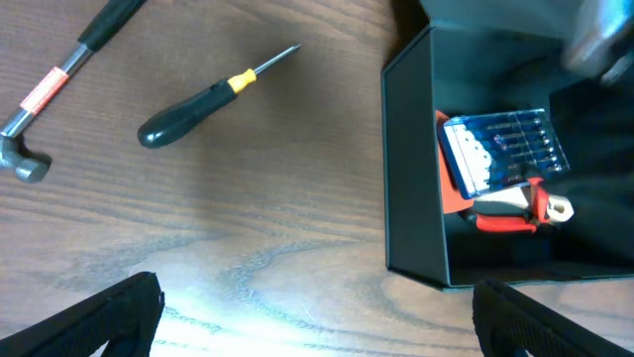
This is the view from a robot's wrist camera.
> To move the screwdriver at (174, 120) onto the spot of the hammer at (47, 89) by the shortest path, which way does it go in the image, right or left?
left
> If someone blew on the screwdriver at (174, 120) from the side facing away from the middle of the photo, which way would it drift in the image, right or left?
right
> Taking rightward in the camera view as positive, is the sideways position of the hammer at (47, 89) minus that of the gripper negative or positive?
negative
